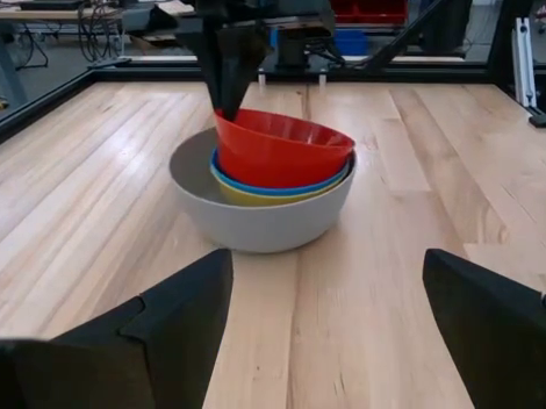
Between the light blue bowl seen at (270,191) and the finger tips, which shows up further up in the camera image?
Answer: the light blue bowl seen at (270,191)
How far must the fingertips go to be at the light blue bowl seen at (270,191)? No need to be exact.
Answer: 18 cm
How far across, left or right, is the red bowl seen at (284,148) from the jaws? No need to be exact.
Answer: 2 cm to the left
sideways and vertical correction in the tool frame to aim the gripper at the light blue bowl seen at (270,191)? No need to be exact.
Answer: 3 cm to the left, 3 cm down
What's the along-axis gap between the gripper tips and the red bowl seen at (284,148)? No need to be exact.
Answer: 17 cm
